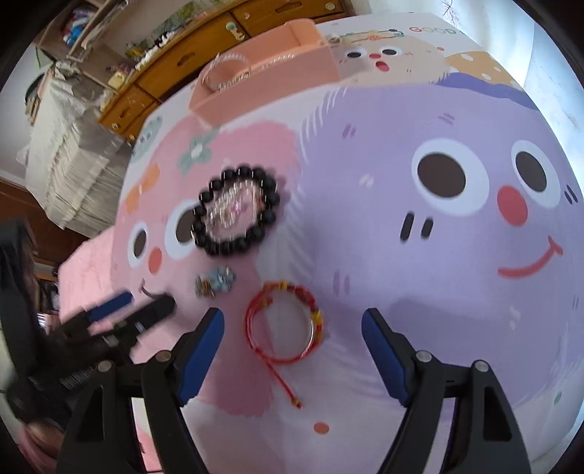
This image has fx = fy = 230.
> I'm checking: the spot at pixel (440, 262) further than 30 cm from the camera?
No
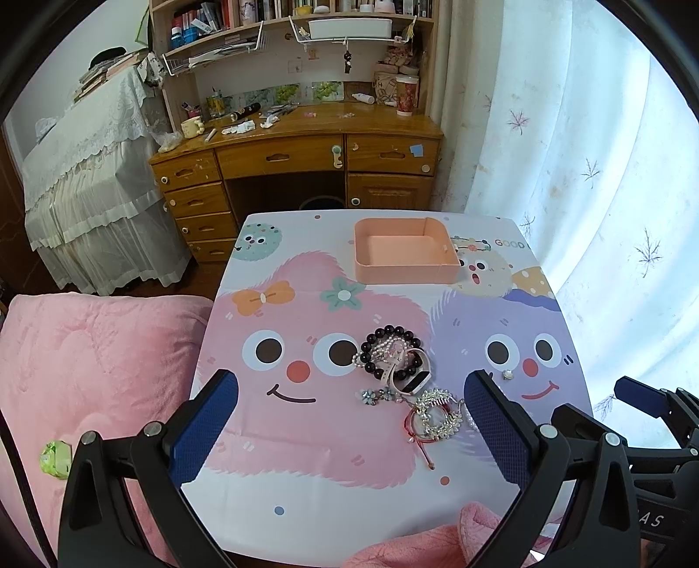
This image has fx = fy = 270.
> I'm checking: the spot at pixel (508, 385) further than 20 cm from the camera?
Yes
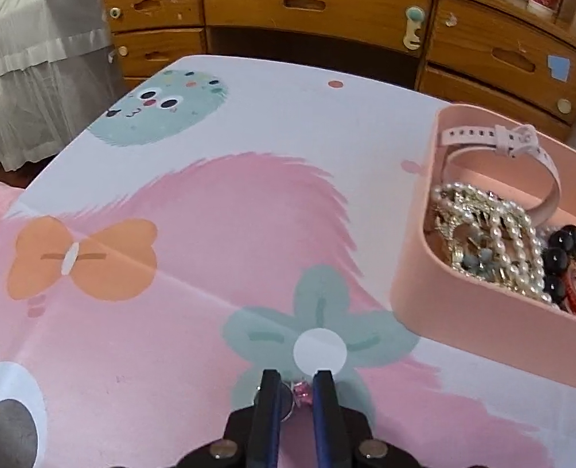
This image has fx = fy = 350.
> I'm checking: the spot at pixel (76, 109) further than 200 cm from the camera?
No
